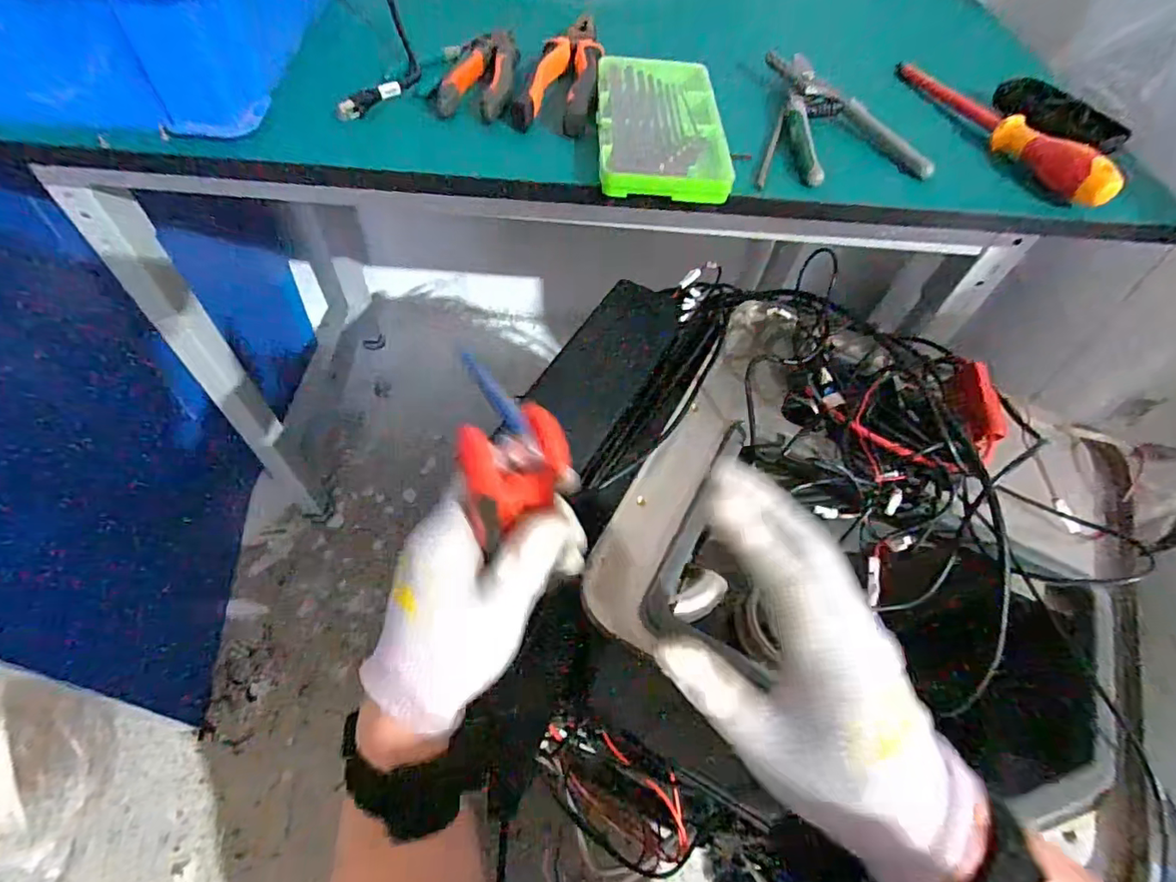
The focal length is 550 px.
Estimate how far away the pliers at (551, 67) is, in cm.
49.5
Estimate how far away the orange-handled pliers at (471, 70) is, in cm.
48.4
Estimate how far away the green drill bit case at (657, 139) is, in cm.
45.3
